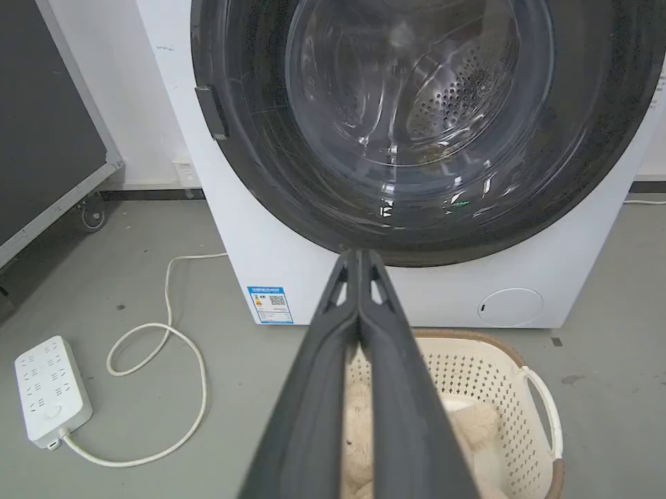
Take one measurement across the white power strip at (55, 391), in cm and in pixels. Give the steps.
Real size ≈ 11.0 cm
Edges: (21, 404), (82, 382)
Apparent size = √((82 − 21)² + (404 − 382)²) = 65 px
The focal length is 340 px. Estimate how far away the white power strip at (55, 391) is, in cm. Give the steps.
Distance = focal length × real size / apparent size = 340 × 11.0 / 65 = 57.5 cm
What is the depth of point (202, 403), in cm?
59.9
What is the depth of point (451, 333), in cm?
50.3
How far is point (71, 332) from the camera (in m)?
0.753
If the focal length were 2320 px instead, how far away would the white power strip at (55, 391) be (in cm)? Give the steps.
Distance = focal length × real size / apparent size = 2320 × 11.0 / 65 = 392.6 cm
